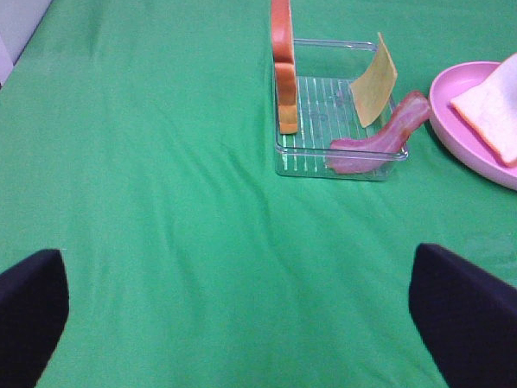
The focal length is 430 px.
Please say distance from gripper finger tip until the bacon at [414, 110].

36.4 centimeters

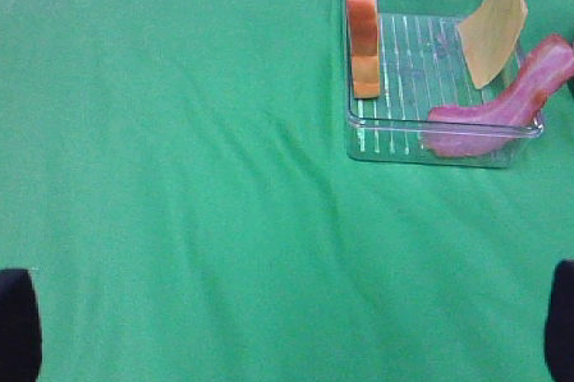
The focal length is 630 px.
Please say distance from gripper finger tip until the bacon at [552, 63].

36.4 centimeters

